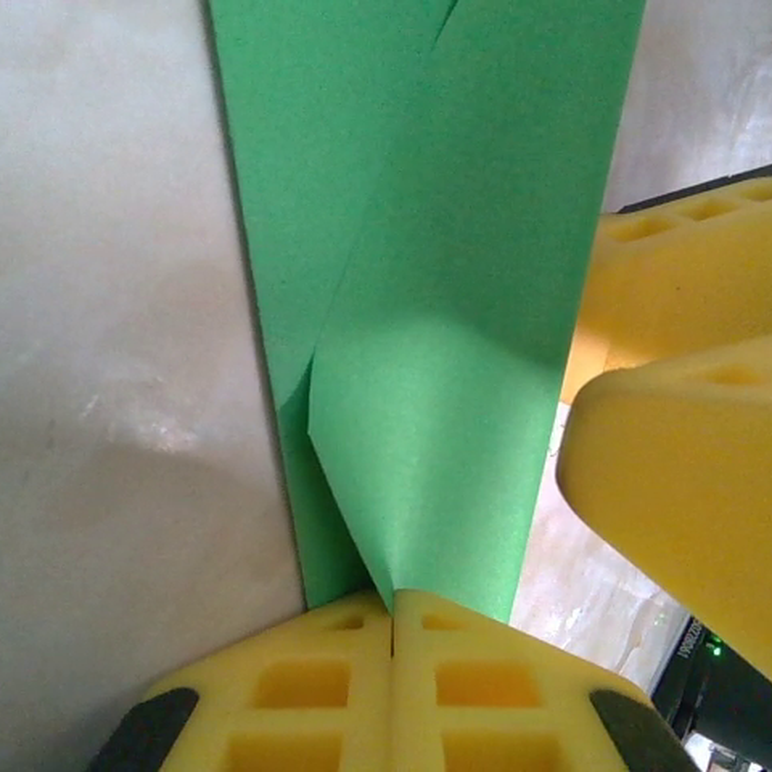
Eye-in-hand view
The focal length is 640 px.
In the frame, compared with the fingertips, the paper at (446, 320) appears higher.
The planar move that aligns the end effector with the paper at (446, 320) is 0.007 meters right and 0.044 meters up.
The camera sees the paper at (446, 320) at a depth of 0.083 meters.
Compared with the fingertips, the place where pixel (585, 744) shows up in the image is lower.
